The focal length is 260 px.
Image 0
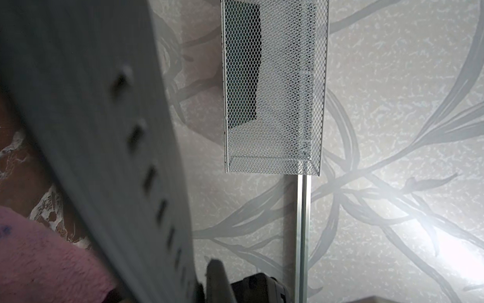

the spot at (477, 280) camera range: 72 cm
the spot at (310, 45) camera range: 53 cm
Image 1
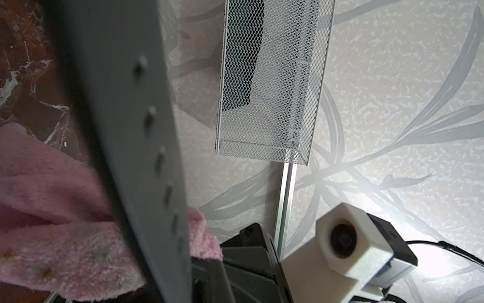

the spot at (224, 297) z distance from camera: 8 cm
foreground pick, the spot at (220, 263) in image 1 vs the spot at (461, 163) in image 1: the spot at (220, 263) in image 1
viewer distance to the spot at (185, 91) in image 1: 59 cm
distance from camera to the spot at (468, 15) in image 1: 57 cm
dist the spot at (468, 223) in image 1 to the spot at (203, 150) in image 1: 63 cm
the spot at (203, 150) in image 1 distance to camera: 64 cm
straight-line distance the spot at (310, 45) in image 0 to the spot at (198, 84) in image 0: 25 cm
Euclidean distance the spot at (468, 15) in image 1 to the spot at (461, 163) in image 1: 29 cm
